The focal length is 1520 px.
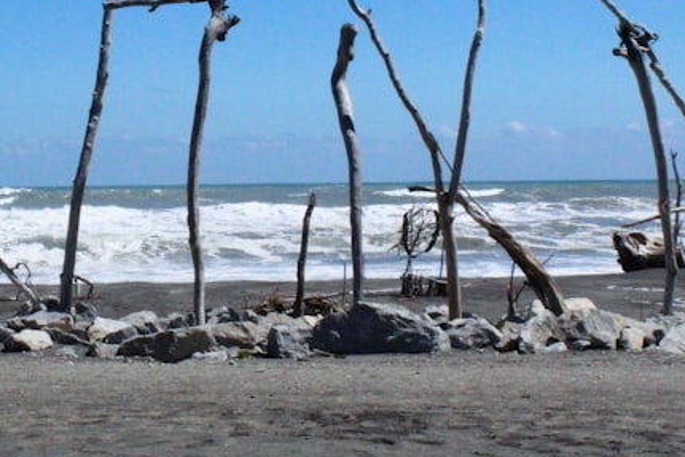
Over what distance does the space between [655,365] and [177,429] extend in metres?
5.27

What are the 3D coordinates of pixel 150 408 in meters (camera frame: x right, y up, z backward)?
(-1.33, -1.25, -10.50)

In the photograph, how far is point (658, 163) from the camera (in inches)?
682

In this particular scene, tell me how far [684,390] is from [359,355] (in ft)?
11.7

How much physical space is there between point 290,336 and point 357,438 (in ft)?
16.6

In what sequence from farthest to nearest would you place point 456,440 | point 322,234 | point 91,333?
1. point 322,234
2. point 91,333
3. point 456,440

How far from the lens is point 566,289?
77.1 feet

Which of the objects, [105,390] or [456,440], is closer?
[456,440]

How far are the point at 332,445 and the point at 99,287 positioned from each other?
15.4 meters

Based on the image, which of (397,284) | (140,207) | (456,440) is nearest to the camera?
(456,440)

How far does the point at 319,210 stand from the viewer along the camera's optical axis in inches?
2186

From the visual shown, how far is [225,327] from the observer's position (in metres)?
14.8

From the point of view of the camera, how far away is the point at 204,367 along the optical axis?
13300mm

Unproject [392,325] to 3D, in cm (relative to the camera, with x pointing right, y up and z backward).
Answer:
(46, -92, -1447)

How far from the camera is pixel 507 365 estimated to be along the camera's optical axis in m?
13.3

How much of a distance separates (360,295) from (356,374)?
363cm

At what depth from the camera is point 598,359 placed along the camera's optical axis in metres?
13.8

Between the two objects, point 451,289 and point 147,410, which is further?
point 451,289

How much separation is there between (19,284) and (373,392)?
651cm

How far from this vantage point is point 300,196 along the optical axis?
75.7 m

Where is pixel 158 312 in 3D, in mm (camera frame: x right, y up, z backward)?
(-2564, -1182, -21047)

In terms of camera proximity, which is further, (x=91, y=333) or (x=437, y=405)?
(x=91, y=333)

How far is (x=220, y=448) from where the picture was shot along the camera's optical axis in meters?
8.98
